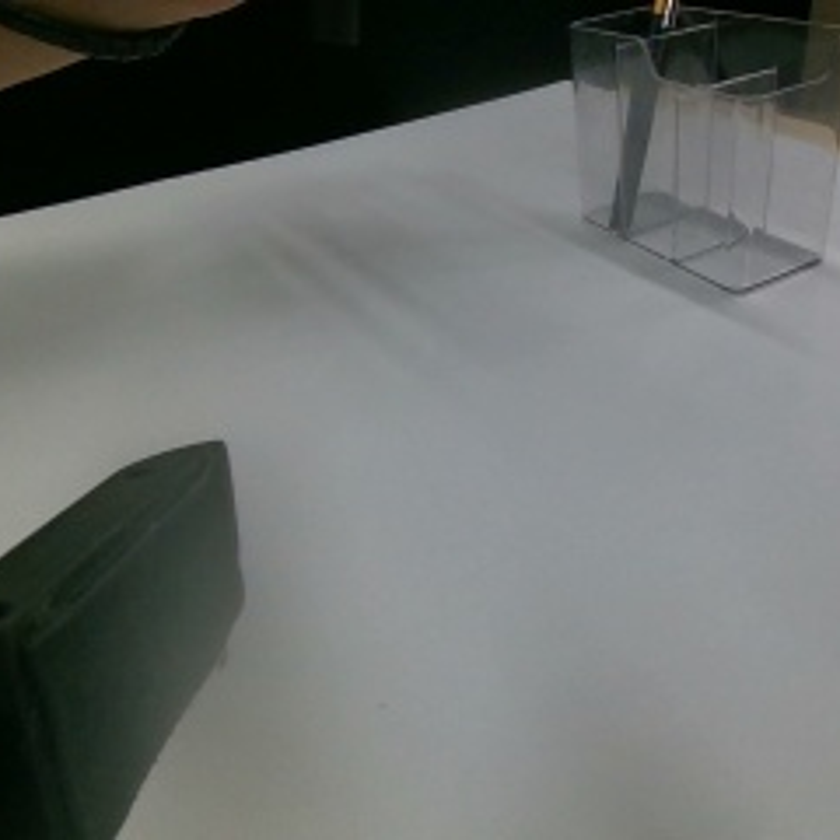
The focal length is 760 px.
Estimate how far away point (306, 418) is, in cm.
29.5
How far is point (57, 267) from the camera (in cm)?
44.8
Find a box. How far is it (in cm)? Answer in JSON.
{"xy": [715, 141], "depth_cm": 31.5}
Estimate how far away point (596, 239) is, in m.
0.405
